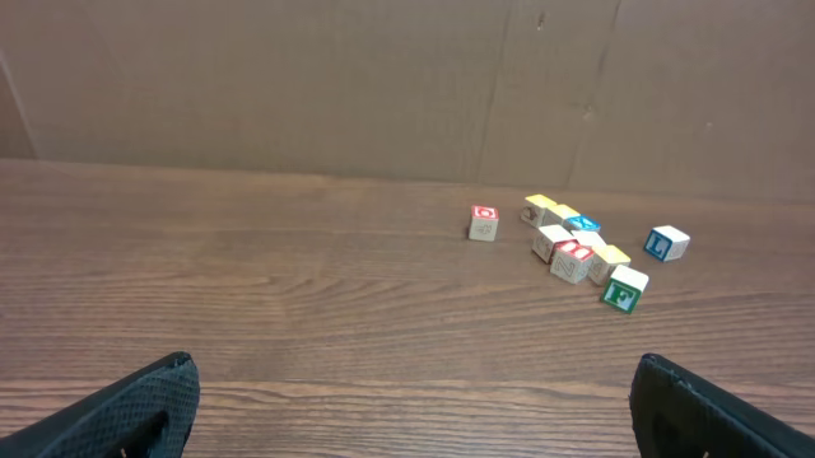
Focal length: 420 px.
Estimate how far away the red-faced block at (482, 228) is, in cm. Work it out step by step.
Real span: about 4.1 cm
Edge pixels: (481, 241), (486, 206)
Span in pixels = sqrt((486 - 481)^2 + (241 - 206)^2) = 35 px
Distance = focal length * real span / span in pixels = 420 * 4.1 / 35 = 49.2 cm
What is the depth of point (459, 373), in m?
0.31
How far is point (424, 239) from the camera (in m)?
0.47
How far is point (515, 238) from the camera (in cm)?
49.6
